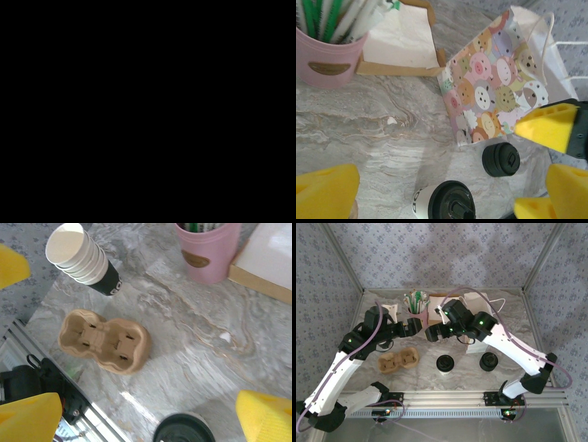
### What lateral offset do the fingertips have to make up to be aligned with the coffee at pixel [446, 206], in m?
left by 0.008

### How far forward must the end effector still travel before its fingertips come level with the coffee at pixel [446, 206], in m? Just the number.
0.130

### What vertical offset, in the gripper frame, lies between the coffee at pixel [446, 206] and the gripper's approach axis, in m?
down by 0.204

